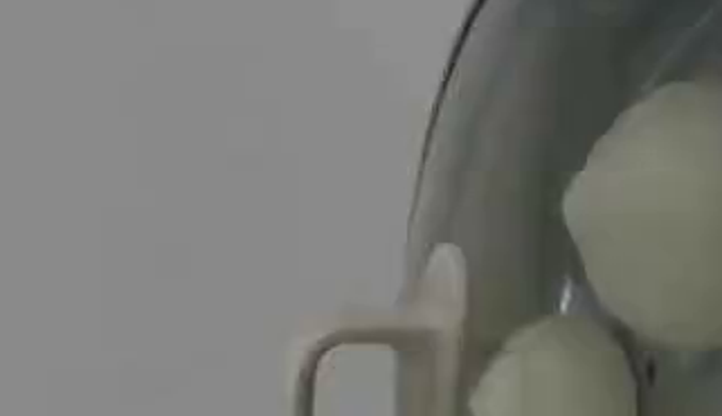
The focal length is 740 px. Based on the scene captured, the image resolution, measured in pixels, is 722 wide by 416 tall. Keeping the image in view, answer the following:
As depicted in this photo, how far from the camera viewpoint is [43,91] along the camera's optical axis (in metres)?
0.422

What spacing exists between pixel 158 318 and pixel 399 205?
0.540ft

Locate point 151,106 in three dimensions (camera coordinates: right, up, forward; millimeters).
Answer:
(-125, 60, 434)

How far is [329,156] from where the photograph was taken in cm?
45.5

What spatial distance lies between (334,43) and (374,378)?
0.692ft

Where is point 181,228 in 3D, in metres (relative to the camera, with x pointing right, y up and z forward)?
(-0.110, -0.012, 0.444)

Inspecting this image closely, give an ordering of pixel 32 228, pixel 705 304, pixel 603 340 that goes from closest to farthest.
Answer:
pixel 705 304
pixel 603 340
pixel 32 228

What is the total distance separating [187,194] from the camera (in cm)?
44.3

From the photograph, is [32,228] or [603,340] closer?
[603,340]

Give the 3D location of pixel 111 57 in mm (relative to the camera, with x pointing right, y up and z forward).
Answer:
(-147, 89, 427)

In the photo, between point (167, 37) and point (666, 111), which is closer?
point (666, 111)

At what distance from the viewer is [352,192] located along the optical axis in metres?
0.460

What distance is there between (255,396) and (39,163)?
7.77 inches

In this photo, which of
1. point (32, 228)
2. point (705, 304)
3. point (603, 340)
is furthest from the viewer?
point (32, 228)

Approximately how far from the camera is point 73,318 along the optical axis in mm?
438

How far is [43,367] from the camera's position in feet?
1.437

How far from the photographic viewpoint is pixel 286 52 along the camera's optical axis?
1.457 ft

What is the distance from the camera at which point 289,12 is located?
0.442 metres

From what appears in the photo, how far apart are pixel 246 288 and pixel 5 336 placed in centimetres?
15.3

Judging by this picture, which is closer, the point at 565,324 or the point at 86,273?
the point at 565,324

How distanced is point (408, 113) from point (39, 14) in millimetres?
225

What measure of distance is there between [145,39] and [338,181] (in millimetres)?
142

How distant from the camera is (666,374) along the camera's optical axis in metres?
0.264
